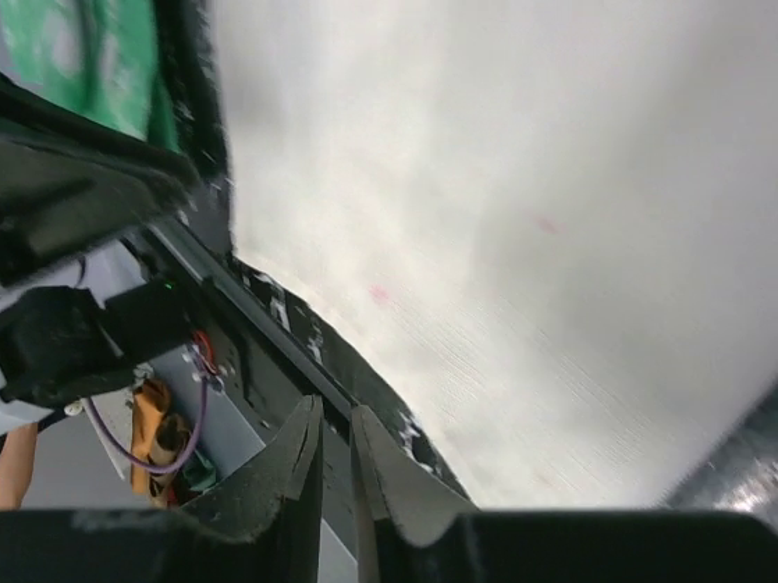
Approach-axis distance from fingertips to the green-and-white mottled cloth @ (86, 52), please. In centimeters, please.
27.4
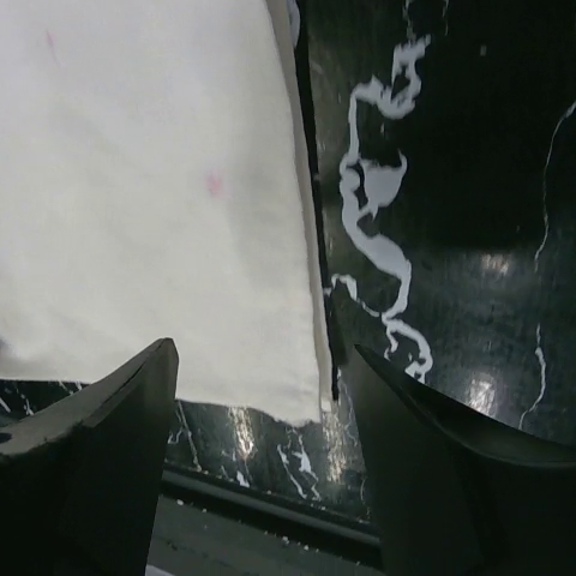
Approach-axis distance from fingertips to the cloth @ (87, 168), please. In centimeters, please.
10.0
